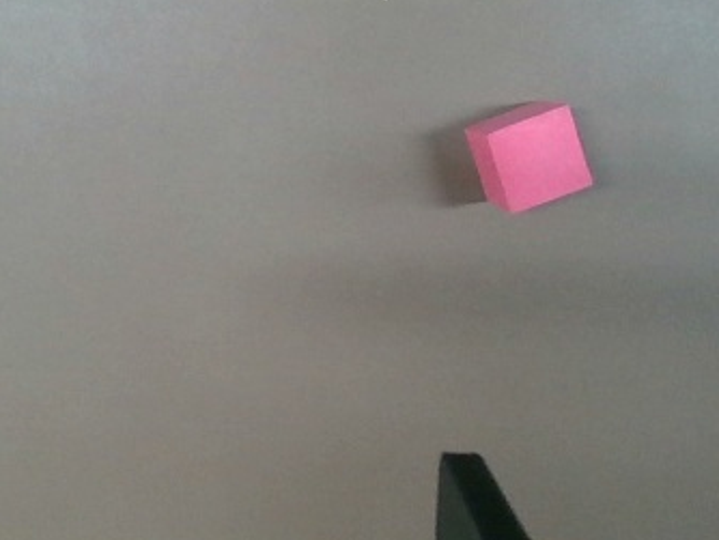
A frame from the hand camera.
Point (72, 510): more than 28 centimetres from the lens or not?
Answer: yes
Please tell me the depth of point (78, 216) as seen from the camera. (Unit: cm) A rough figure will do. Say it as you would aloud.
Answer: sixty-two centimetres
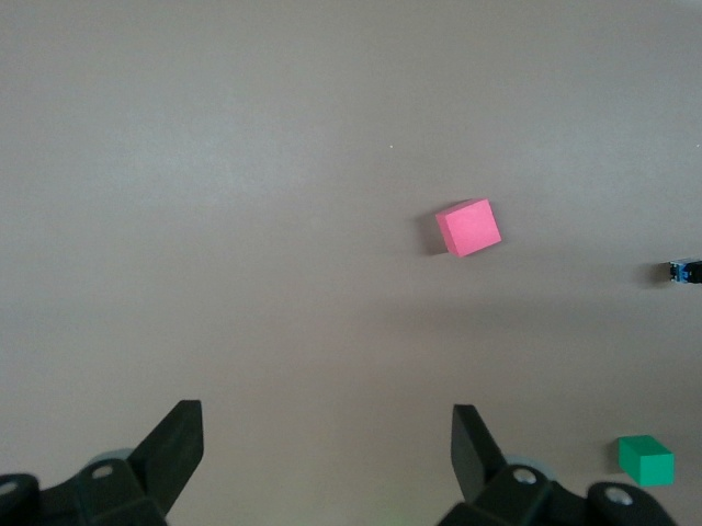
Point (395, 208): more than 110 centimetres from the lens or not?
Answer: no
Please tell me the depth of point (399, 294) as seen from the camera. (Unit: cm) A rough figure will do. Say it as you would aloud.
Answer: sixty-three centimetres
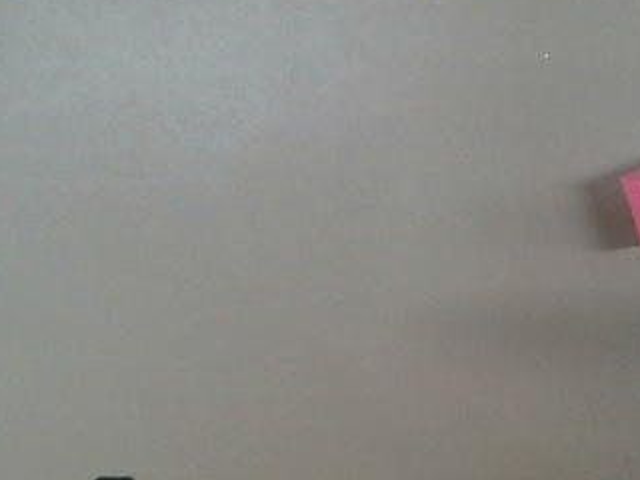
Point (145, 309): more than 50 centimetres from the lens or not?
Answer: yes
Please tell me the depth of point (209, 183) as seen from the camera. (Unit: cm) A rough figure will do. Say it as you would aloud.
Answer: sixty-four centimetres
